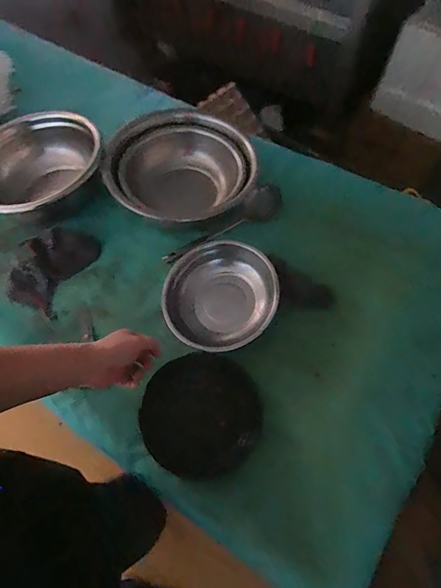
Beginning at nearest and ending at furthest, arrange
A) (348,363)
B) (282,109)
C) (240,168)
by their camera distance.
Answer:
(348,363) < (240,168) < (282,109)

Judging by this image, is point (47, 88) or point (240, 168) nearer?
point (240, 168)

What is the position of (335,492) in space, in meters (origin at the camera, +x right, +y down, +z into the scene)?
(0.195, 0.337, 0.654)

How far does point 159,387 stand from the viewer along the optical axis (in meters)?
0.685

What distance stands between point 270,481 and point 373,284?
1.474 ft

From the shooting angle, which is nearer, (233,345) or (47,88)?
(233,345)

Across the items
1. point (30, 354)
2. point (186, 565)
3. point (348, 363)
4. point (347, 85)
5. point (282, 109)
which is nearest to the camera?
point (30, 354)

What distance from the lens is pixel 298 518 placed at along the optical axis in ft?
2.100

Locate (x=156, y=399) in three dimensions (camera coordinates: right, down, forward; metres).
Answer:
(-0.113, 0.185, 0.678)

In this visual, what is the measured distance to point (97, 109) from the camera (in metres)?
1.467

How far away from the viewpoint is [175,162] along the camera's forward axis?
98.4 cm

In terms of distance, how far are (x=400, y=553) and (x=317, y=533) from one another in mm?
1244

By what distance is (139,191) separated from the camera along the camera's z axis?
3.248ft

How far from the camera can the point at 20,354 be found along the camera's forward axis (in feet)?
1.517

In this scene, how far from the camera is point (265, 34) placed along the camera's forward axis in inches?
67.82

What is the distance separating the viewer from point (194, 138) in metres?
0.961

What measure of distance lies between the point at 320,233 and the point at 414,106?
1.226 m

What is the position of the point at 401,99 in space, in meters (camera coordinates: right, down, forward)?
(0.806, -0.864, 1.717)

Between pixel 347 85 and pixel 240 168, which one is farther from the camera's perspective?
pixel 347 85

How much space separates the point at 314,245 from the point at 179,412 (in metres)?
0.480

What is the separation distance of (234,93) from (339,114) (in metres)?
0.625

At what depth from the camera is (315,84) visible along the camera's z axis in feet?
6.107

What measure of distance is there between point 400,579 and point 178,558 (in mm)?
862
